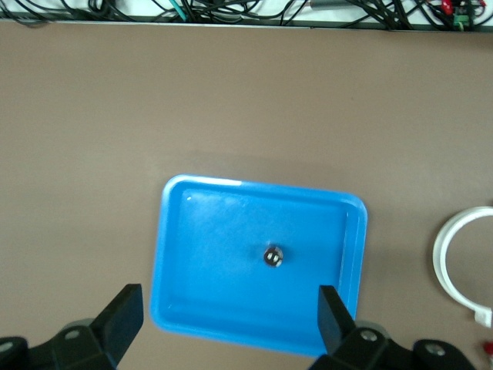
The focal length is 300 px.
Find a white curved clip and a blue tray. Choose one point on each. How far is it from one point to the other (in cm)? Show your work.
White curved clip: pixel (470, 215), depth ~ 45.8 cm
Blue tray: pixel (216, 289), depth ~ 51.6 cm
Gap across the image ~ 42.0 cm
Depth gap = 51.6 - 45.8 = 5.8 cm
Total distance = sqrt(gap across the image**2 + depth gap**2) = sqrt(42.0**2 + 5.8**2) = 42.4 cm
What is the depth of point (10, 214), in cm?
55.1
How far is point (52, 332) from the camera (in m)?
0.543
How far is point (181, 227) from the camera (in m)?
0.522
